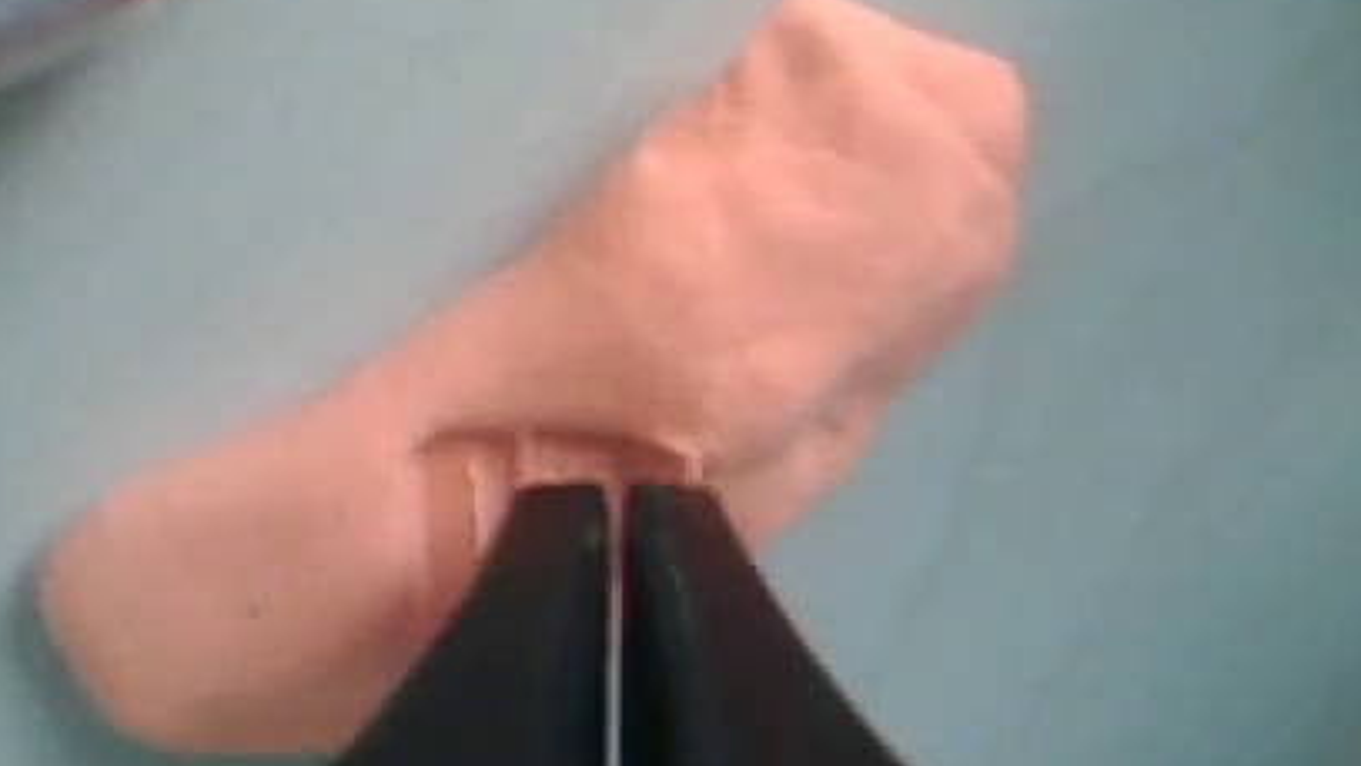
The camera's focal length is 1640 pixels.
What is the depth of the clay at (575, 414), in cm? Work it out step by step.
Real span ≈ 8.8 cm
Edge pixels: (137, 738), (1018, 89)
Span in the image = √((1018 − 137)² + (738 − 89)²) = 1094 px
Distance from the camera = focal length × real span ÷ span in the image = 1640 × 8.8 ÷ 1094 = 13.2 cm
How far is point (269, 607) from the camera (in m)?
0.131
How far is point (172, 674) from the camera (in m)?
0.132
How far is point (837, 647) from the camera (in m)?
0.147
